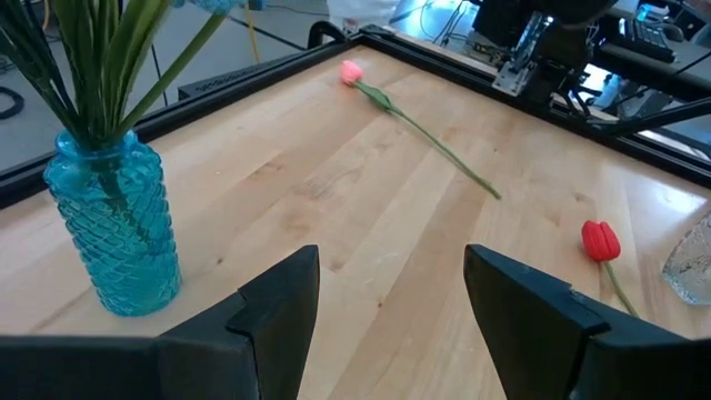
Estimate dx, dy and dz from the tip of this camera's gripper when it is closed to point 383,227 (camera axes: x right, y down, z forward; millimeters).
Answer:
(16, 5, 264)

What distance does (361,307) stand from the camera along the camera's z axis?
0.988 feet

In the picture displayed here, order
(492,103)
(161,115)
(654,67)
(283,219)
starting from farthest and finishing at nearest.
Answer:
(654,67) → (492,103) → (161,115) → (283,219)

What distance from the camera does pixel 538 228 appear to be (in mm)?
426

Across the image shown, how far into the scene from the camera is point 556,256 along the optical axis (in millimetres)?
398

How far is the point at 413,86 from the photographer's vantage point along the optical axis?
2.147 feet

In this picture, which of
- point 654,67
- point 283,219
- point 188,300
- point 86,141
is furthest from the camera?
point 654,67

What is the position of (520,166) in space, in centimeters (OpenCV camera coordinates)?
(23.7, -5.5, 52.5)

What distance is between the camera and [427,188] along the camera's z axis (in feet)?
1.44

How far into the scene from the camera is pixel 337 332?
28.0cm

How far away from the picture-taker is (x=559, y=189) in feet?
1.65

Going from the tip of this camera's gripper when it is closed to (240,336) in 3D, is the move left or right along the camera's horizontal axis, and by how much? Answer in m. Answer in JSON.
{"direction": "left", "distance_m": 0.029}

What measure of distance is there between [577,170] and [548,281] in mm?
561

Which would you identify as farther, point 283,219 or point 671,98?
point 671,98

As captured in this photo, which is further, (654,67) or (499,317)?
(654,67)

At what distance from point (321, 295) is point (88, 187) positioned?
182 millimetres

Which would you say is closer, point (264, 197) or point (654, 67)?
point (264, 197)

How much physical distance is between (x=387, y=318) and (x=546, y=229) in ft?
0.81

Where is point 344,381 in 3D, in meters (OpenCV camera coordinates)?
(-0.010, 0.126, 0.254)

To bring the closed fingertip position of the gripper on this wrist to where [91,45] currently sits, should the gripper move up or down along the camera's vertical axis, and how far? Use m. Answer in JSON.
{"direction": "up", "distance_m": 0.084}

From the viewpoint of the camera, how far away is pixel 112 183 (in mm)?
184

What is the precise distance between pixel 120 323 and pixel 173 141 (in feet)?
0.72

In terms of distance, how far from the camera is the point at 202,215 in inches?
13.22

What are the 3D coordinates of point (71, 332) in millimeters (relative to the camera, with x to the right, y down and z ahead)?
(-192, 86, 238)

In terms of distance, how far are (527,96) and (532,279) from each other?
686 millimetres

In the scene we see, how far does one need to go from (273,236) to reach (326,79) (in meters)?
0.35

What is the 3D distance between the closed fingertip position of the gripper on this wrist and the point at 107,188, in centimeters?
15.9
